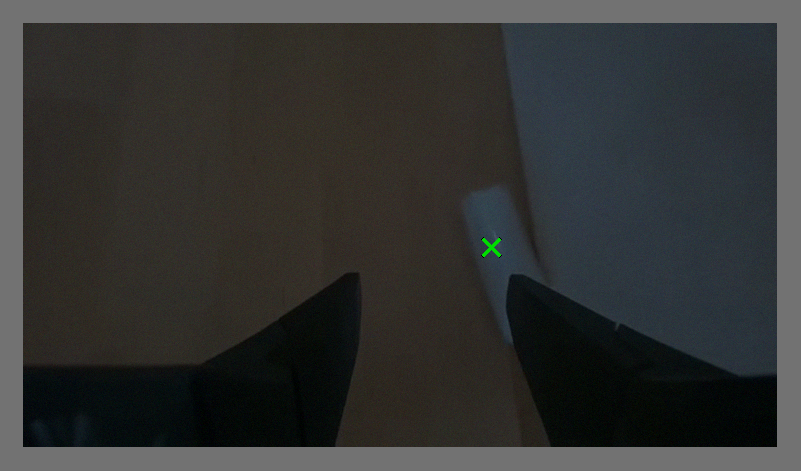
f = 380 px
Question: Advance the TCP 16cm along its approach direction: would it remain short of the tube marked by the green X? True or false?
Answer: False.

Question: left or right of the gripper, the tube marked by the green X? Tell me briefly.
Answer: Right, no doubt.

